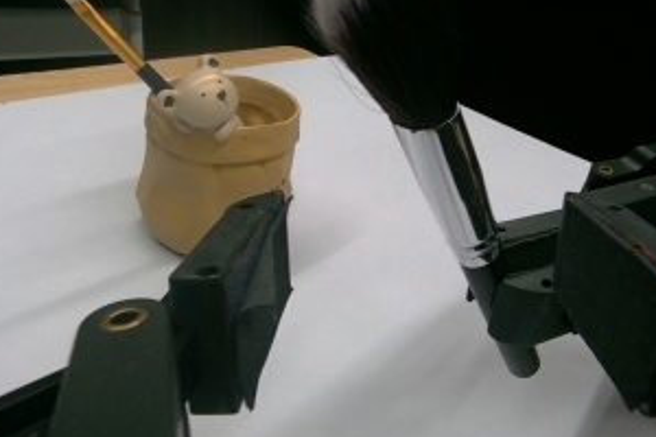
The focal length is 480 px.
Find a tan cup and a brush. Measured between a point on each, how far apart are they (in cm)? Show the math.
Tan cup: at (202, 175), depth ≈ 22.9 cm
Brush: at (84, 9), depth ≈ 20.3 cm
Difference in the image plane ≈ 8.2 cm
Depth difference = 22.9 - 20.3 = 2.6 cm
Distance = √(difference in the image plane² + depth difference²) = √(8.2² + 2.6²) = 8.6 cm
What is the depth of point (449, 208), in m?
0.101
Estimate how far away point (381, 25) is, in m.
0.070
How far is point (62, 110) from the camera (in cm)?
35.7
